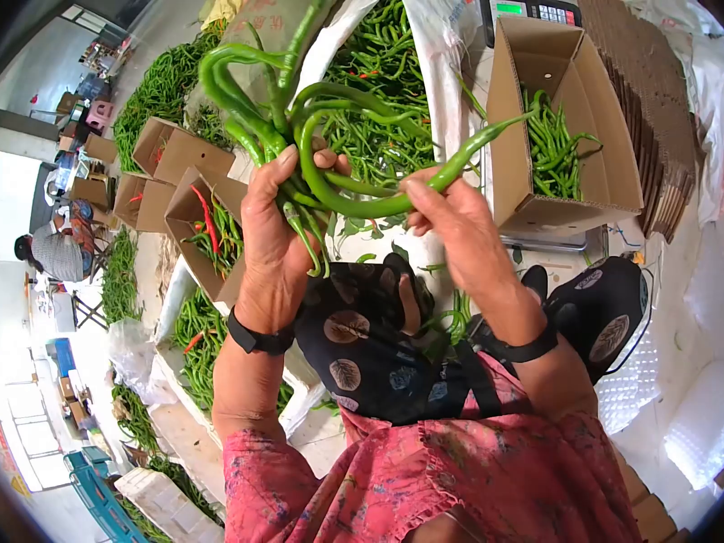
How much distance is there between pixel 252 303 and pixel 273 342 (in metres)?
0.048

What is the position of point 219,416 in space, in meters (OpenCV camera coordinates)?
(-0.169, 0.175, 0.267)

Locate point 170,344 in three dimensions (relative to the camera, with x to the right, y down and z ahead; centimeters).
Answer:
(-75.1, 29.6, 87.8)

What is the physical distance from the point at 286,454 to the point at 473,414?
9.83 inches

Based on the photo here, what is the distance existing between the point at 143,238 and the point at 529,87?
1864mm

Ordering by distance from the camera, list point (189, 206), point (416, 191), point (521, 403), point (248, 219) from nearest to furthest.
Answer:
point (248, 219) → point (416, 191) → point (521, 403) → point (189, 206)

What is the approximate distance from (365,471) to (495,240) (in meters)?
0.268

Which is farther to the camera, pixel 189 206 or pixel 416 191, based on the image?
pixel 189 206

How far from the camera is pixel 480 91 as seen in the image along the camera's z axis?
2.257 ft

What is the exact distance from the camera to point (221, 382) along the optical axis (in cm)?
27.0

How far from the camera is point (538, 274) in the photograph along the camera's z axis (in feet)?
2.109

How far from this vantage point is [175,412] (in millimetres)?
982

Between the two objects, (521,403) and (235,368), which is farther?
(521,403)

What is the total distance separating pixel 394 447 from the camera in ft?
0.853

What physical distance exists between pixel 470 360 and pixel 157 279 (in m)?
1.366

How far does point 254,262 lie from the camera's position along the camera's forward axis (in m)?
0.224

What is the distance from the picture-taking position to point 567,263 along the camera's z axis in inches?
24.42

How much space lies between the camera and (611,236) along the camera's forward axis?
55.6 cm

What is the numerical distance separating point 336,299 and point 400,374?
19.6 cm

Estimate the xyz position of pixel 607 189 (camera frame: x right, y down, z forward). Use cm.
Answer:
(42.1, -13.3, 32.1)

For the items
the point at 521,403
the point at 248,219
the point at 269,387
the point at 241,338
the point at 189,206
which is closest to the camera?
the point at 248,219

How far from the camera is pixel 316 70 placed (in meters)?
0.586
